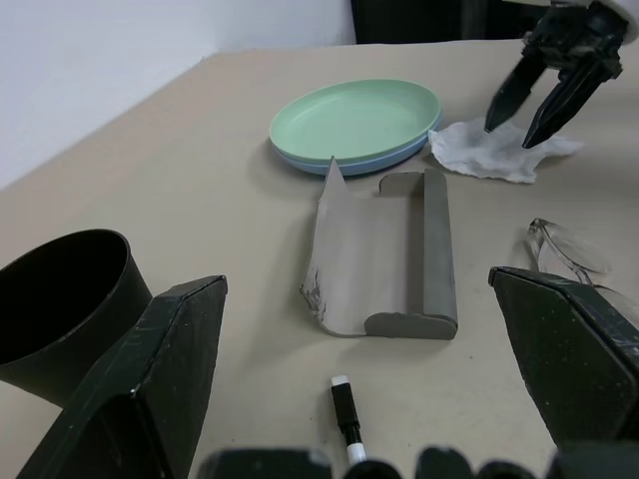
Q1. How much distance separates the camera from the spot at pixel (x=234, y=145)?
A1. Approx. 46.9 centimeters

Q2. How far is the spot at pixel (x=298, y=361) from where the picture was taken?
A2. Approx. 24.1 centimeters

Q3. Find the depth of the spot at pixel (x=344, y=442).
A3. Approx. 20.1 centimeters

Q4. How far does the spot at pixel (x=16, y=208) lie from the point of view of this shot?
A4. Approx. 47.4 centimeters

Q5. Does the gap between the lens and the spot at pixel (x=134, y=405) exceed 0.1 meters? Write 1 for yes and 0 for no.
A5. 0

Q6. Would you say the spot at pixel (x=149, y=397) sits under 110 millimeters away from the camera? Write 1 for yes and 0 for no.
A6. 1

